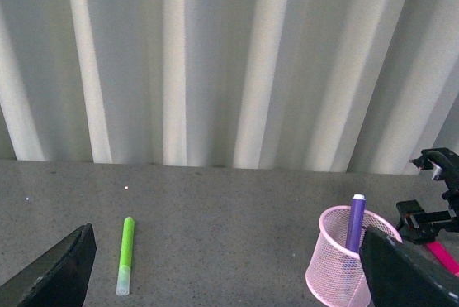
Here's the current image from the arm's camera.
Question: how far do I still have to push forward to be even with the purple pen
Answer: Roughly 246 mm.

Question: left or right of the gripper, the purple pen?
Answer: Right.

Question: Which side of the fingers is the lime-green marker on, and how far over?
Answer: 102 mm to the left.

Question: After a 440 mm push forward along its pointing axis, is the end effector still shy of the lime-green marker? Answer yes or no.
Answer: No.

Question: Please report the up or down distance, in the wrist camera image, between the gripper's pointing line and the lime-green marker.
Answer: 257 mm down.

